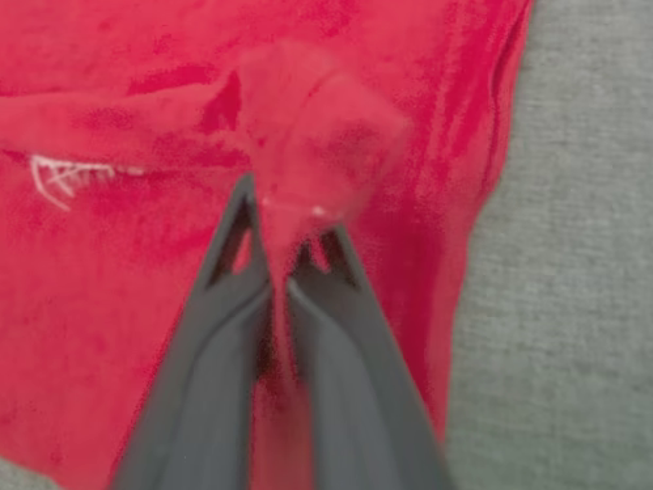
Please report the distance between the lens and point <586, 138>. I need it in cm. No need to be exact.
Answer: Roughly 15 centimeters
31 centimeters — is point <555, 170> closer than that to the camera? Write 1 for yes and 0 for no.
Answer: 1
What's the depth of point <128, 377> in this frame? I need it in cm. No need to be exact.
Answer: Roughly 15 centimeters
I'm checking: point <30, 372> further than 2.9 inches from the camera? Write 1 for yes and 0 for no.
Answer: 1
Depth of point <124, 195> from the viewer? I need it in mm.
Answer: Roughly 160 millimeters
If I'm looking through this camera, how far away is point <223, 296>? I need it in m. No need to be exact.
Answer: Roughly 0.08 meters
